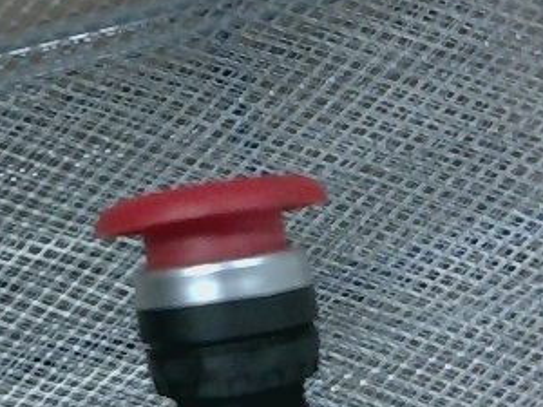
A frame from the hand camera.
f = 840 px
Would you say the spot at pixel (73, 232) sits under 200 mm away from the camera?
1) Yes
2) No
2) No
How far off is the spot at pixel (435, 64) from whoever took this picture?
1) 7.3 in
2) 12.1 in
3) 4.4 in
2) 12.1 in
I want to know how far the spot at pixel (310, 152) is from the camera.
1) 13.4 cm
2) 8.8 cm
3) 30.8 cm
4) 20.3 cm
3) 30.8 cm
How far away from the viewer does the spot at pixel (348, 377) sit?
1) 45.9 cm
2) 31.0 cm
2) 31.0 cm
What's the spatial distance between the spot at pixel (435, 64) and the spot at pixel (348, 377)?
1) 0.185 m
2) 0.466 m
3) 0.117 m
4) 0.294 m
3) 0.117 m
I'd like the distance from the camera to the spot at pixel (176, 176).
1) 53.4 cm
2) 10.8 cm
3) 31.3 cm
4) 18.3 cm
3) 31.3 cm
